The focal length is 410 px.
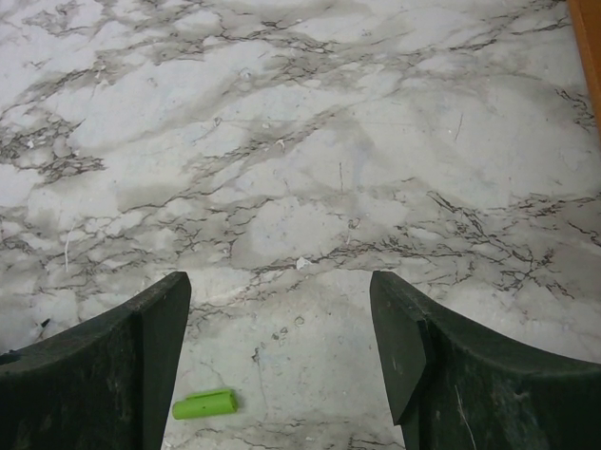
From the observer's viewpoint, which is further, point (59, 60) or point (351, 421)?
point (59, 60)

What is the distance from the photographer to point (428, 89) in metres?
0.281

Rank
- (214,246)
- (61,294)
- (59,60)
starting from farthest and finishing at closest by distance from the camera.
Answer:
(59,60) > (61,294) > (214,246)

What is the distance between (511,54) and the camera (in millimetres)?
272

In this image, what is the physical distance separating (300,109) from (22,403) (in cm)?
27.2

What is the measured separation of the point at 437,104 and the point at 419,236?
92mm

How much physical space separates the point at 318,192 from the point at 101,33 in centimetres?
27.1

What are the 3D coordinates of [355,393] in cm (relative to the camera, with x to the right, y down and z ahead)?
(3.2, 9.9, 24.0)

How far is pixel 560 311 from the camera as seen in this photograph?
0.736 feet

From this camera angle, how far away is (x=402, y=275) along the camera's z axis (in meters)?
0.251

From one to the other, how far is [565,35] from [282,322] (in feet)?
0.856

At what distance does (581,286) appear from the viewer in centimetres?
22.5

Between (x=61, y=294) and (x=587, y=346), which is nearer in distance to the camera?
(x=587, y=346)

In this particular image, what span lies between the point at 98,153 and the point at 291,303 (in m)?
0.211

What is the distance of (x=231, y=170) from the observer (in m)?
0.304

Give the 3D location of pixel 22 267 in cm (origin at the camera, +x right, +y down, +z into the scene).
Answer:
(-22.6, 3.4, 33.0)

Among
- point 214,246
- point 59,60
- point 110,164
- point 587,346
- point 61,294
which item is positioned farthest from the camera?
point 59,60

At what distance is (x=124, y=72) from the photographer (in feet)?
1.182

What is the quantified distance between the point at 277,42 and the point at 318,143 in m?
0.099

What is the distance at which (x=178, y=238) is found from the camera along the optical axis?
30.0 centimetres

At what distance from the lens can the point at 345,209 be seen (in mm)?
273

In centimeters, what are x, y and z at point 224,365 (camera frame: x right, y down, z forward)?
(-4.9, 9.1, 26.5)
